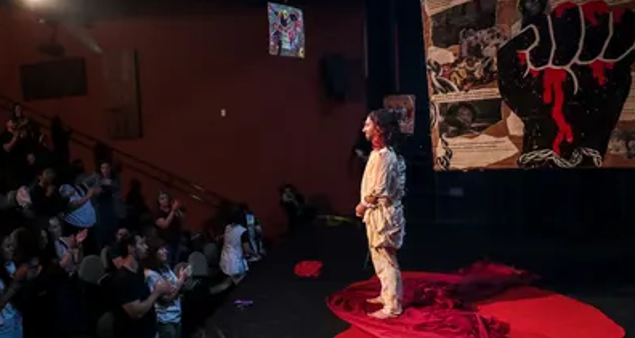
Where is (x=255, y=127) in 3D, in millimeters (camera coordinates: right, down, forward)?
(-1093, -718, 9241)

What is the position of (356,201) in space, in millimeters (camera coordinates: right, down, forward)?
(581, 520, 8952)

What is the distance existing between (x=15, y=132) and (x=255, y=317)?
7.15 m

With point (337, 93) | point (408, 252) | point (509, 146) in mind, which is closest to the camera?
point (509, 146)

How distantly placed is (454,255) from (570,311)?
1922 mm

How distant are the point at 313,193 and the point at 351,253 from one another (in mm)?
2717

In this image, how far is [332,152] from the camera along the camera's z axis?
9012 mm

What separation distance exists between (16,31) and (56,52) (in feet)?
2.95

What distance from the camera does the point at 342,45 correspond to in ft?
29.2

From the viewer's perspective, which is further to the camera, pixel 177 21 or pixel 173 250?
pixel 177 21

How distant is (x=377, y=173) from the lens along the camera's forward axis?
13.8ft

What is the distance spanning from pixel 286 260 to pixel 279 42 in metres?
2.45

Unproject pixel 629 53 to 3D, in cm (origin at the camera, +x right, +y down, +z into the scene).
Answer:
(213, -81, 425)

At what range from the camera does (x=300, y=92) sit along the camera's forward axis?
905 cm

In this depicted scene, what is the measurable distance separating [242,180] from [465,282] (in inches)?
199

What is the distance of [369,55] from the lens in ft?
29.4

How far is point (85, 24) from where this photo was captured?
30.7ft

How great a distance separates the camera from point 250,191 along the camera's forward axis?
9298 mm

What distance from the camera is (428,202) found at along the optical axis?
9001mm

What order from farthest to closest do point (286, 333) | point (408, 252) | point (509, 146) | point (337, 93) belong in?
point (337, 93), point (408, 252), point (509, 146), point (286, 333)

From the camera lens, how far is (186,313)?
6134 millimetres

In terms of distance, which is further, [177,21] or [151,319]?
[177,21]

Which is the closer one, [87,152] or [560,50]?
[560,50]
